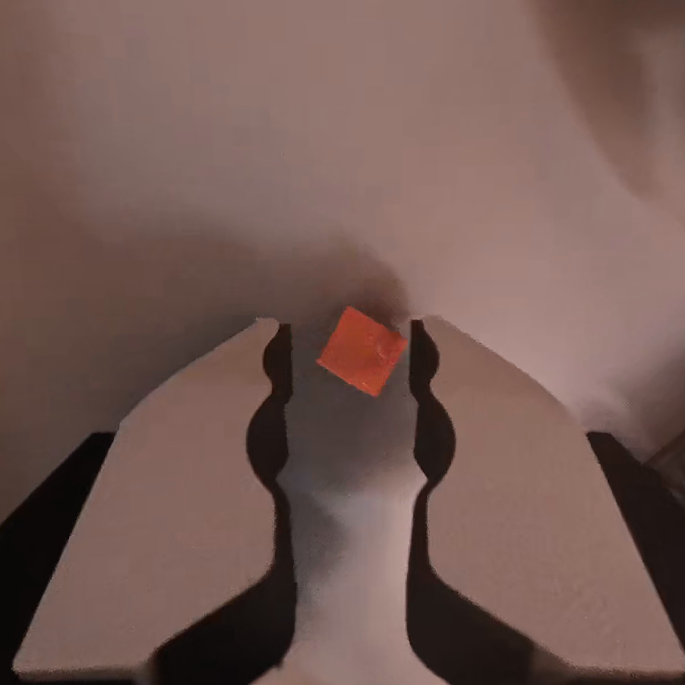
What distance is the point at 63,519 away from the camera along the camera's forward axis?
7.9cm

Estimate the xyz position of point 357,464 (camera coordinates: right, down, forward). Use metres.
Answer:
(0.004, 0.033, 0.160)

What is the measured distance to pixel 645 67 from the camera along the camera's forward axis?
15.2 centimetres

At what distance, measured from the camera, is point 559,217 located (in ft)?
0.511

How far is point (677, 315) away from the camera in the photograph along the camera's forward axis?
0.533 feet

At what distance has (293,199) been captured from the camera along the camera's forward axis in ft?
0.490

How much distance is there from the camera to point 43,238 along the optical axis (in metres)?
0.145

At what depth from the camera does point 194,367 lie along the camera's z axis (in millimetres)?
109

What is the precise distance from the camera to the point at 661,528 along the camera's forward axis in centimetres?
7.6

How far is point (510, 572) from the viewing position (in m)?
0.071

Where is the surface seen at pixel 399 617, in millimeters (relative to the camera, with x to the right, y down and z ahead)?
(16, 77, 167)
